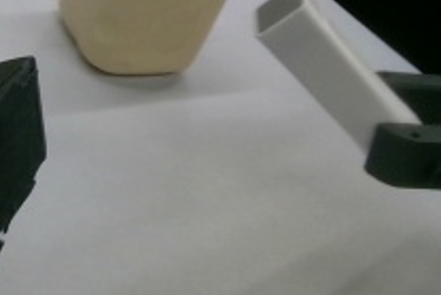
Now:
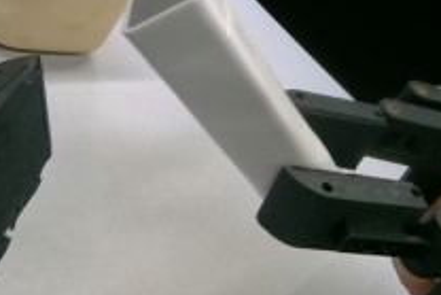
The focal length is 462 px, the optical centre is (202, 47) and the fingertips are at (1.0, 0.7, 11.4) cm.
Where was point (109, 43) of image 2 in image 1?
[197, 60]
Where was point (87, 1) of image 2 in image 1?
[178, 25]
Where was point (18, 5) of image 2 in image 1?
[117, 35]
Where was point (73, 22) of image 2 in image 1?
[166, 44]
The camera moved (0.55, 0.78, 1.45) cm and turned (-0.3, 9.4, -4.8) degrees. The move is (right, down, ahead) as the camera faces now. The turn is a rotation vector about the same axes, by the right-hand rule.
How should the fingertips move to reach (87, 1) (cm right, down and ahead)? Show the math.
Match in image 1: (178, 25)
Lens distortion: small
Corrected for the turn = (178, 25) rotated by (0.3, -9.4, 4.8) degrees = (103, 17)
Parallax in x = 103 − 87 = 16 px
Pixels from centre = 103 − 202 = -99 px
Depth = (focal length × move right − pixels from centre × move ahead) / parallax = (462 × 0.55 − (-99) × 1.45) / 16 = (254.1 − (-143.55)) / 16 = 397.65 / 16 = 24.9 cm
Right of the camera = (x − centre x) × depth / focal length = (87 − 202) × 24.9 / 462 = -6.2 cm
Down from the camera = (y − centre y) × depth / focal length = (1 − 47) × 24.9 / 462 = -2.5 cm
Offset = (right, down, depth) − fingertips = (-6.2, -2.5, 24.9) − (1.0, 0.7, 11.4) = (-7.2, -3.2, 13.5) cm
If I closed now, would that point be between the fingertips? no
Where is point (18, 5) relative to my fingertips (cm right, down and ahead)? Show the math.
Match in image 1: (117, 35)
Lens distortion: small, but the point shifts too little to triangulate reliably
Depth ≈ 24.0 cm
Right of the camera = (x − centre x) × depth / focal length = (18 − 202) × 24.0 / 462 = -9.6 cm
Down from the camera = (y − centre y) × depth / focal length = (5 − 47) × 24.0 / 462 = -2.2 cm
Offset = (right, down, depth) − fingertips = (-9.6, -2.2, 24.0) − (1.0, 0.7, 11.4) = (-10.6, -2.9, 12.6) cm
If I closed now, would that point be between the fingertips? no
